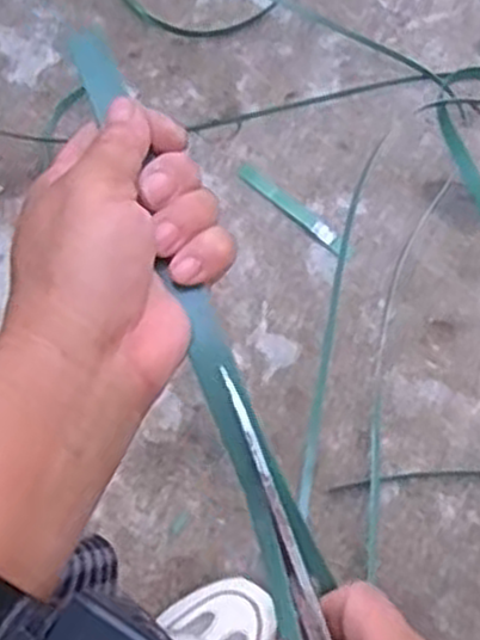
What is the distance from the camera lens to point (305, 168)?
936 mm

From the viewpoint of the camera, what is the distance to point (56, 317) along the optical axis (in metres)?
0.296

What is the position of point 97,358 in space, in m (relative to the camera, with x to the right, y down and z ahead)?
(-0.046, 0.012, 0.300)

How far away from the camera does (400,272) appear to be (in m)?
0.873

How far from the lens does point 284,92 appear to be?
0.977 metres

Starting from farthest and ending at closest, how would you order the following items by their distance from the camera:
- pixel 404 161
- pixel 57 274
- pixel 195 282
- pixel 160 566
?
1. pixel 404 161
2. pixel 160 566
3. pixel 195 282
4. pixel 57 274

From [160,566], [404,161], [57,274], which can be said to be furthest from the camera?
[404,161]

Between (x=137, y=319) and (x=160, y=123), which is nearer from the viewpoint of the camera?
(x=137, y=319)

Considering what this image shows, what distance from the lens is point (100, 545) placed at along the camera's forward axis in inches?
25.93

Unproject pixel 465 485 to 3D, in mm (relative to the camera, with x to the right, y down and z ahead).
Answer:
(199, 146, 796)

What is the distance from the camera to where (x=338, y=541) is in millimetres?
781

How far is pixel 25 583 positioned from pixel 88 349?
0.245 feet

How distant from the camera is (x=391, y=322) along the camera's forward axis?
2.810 feet

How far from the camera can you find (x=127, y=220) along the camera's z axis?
310mm

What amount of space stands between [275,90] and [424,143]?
0.571 feet

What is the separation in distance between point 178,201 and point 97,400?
0.085m

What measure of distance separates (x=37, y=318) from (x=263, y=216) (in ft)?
2.080

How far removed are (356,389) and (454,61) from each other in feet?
1.310

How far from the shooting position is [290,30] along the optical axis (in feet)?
3.298

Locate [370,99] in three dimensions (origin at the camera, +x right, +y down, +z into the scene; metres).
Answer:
(0.141, -0.238, 0.963)

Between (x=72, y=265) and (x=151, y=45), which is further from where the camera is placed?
(x=151, y=45)

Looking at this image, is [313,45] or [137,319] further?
[313,45]

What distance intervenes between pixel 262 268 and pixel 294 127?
17.2cm
